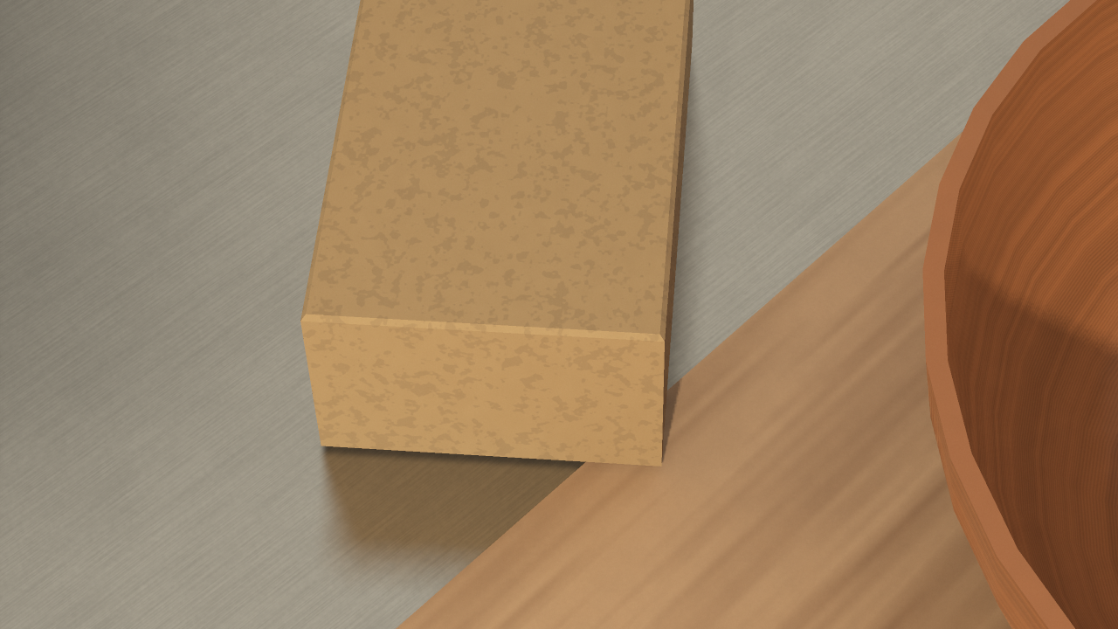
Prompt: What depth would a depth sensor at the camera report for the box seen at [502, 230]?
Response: 39.5 cm

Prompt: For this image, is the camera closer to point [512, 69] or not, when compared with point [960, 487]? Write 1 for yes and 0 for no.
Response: 0

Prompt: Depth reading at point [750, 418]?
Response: 41.6 cm

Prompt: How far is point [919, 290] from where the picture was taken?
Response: 43.1 cm

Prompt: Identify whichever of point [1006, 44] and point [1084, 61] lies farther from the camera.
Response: Point [1006, 44]

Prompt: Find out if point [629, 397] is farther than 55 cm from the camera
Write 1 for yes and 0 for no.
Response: 0

